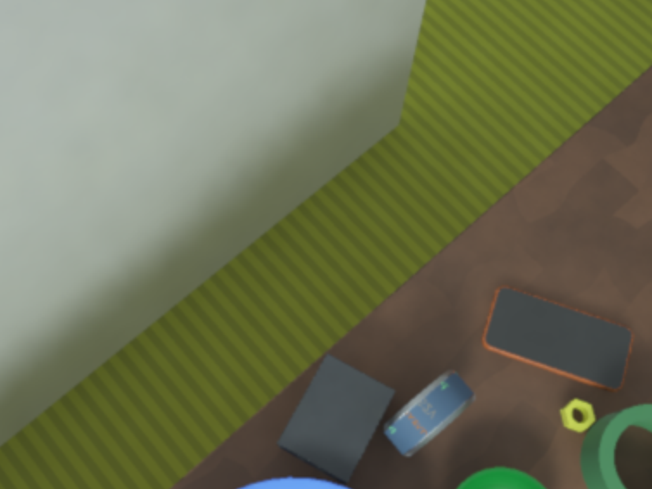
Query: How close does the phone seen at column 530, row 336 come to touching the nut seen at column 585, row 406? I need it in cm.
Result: 2.2
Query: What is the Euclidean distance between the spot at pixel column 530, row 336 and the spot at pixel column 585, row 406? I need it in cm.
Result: 8.4
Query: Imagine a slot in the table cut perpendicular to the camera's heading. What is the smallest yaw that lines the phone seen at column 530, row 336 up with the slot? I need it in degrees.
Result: 20
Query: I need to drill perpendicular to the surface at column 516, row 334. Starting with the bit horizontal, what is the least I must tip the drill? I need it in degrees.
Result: 90
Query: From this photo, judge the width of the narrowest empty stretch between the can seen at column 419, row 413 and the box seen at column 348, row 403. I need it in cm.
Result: 0.6
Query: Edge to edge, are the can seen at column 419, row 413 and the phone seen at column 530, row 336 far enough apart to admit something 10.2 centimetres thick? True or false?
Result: false
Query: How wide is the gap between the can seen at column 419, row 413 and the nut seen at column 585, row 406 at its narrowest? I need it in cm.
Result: 9.6
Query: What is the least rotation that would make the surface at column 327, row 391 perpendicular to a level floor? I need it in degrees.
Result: 90
